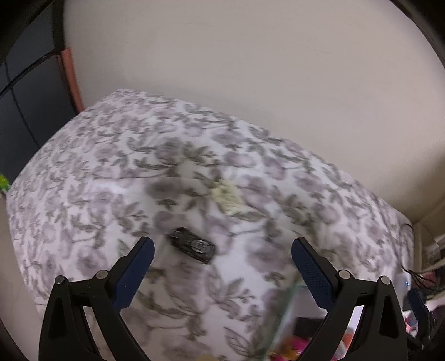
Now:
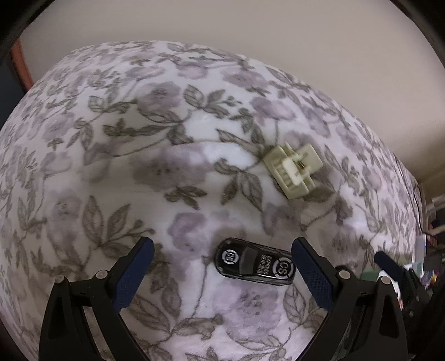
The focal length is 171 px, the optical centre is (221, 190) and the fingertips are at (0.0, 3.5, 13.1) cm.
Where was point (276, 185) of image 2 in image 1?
[218, 206]
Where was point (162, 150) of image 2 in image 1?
[162, 179]
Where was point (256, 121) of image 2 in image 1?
[220, 168]
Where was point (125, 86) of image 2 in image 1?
[151, 136]
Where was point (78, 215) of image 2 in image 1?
[110, 202]
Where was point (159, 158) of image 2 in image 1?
[159, 183]
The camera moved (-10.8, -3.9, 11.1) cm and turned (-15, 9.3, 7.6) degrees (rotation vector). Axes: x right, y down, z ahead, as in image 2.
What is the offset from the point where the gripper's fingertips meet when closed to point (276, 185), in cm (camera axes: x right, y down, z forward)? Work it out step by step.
Match in image 1: (218, 206)
Lens distortion: small
Corrected for the turn = (218, 206) rotated by (15, -9.3, -7.6) degrees = (189, 163)
Disparity in x = 189 - 276 = -87 px
Pixels from centre = 189 - 221 = -32 px
Depth = (focal length * move right - pixels from centre * move ahead) / disparity = (171 * (-10.8) - (-32) * 11.1) / (-87) = (-1846.8 - (-355.2)) / (-87) = -1491.6 / (-87) = 17.1 cm
Right of the camera ≈ 5.7 cm
Down from the camera ≈ -0.5 cm
From the fingertips = (right, down, depth) - fingertips = (5.7, -0.5, 17.1) - (0.0, 3.5, 13.1) = (5.7, -4.0, 4.0) cm
Would the fingertips close on that exact spot? no
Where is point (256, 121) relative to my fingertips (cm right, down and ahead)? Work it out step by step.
Match in image 1: (220, 168)
Lens distortion: small
Corrected for the turn = (220, 168) rotated by (15, -9.3, -7.6) degrees = (184, 121)
Disparity in x = 184 - 256 = -72 px
Pixels from centre = 184 - 221 = -37 px
Depth = (focal length * move right - pixels from centre * move ahead) / disparity = (171 * (-10.8) - (-37) * 11.1) / (-72) = (-1846.8 - (-410.7)) / (-72) = -1436.1 / (-72) = 19.9 cm
Right of the camera ≈ 4.3 cm
Down from the camera ≈ -8.7 cm
From the fingertips = (right, down, depth) - fingertips = (4.3, -8.7, 19.9) - (0.0, 3.5, 13.1) = (4.3, -12.2, 6.8) cm
Would the fingertips close on that exact spot? no
